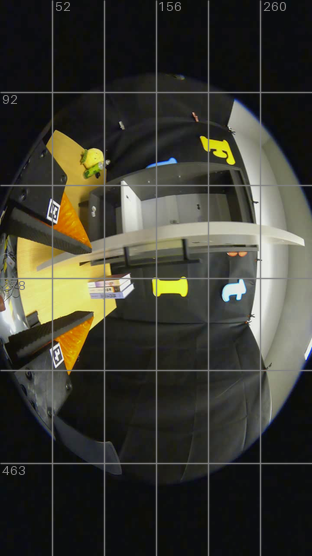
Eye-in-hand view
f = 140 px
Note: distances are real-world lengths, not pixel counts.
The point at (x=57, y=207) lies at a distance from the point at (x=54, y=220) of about 9 millimeters.
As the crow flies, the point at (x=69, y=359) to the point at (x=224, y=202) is 476 millimeters.
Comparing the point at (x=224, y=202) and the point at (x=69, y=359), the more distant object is the point at (x=224, y=202).
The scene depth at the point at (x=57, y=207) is 60 millimeters.
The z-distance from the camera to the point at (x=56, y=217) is 61 millimeters.
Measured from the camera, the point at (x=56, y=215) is 61 millimeters away.
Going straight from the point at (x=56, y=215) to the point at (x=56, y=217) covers 2 millimeters.
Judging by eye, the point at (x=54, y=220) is 59 millimeters from the camera.
